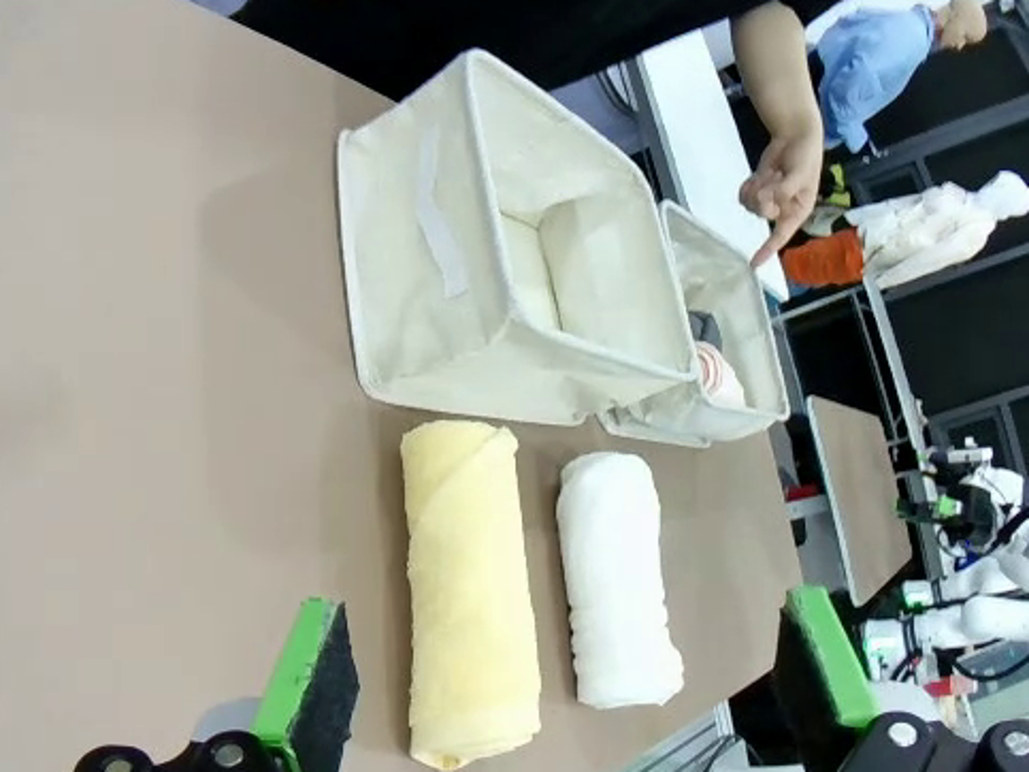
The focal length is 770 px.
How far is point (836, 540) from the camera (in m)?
2.030
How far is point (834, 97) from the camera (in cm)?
207.0
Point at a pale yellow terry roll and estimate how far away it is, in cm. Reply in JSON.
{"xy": [474, 689], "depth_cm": 42.2}
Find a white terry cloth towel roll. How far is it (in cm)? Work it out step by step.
Pixel: (629, 664)
Opposite edges: (602, 452), (633, 704)
Span in the image = √((633 - 602)² + (704 - 452)²) = 254 px
Physical span ≈ 20.3 cm
Depth = focal length · physical span / span in the image = 770 · 20.3 / 254 = 61.5 cm
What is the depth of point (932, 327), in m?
3.908
